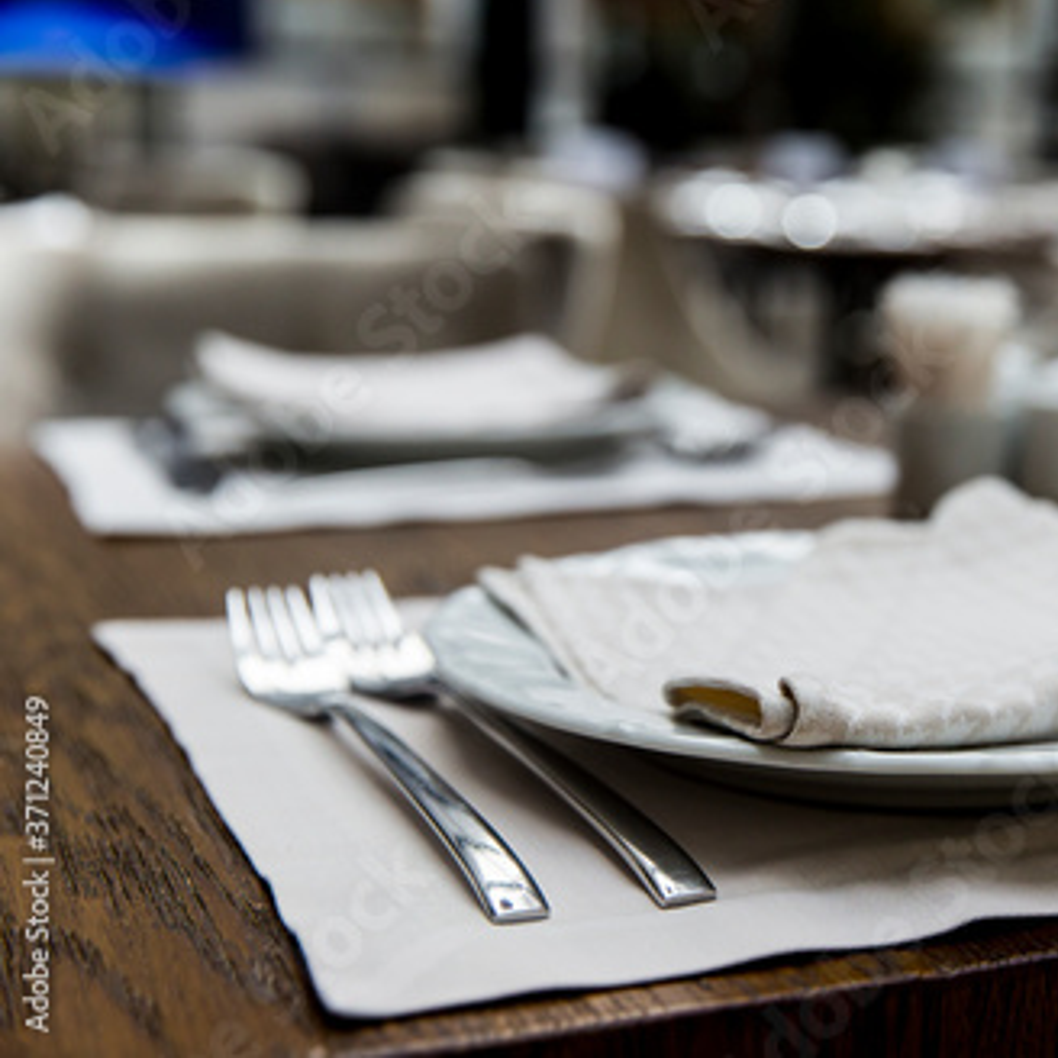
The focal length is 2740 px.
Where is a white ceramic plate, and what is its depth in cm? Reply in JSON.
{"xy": [891, 775], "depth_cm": 69.5}
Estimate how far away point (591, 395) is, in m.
1.232
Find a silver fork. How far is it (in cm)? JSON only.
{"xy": [417, 678], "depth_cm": 81.4}
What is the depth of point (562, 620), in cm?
78.9
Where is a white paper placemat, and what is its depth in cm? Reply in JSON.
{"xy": [433, 485], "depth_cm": 113.0}
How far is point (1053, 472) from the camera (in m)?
1.072
